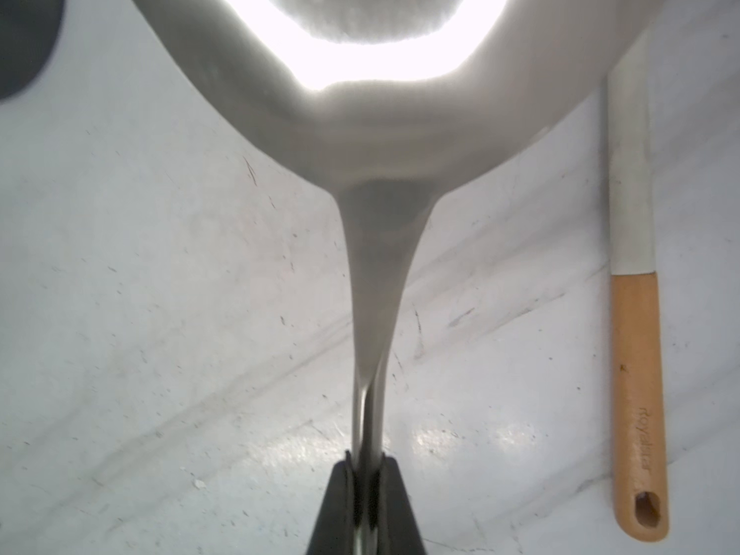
The distance from the camera to the wooden handle at pixel (640,487) comes out to 0.16 metres.
The estimate for the length of the wooden handle at pixel (640,487) is 0.12 metres.
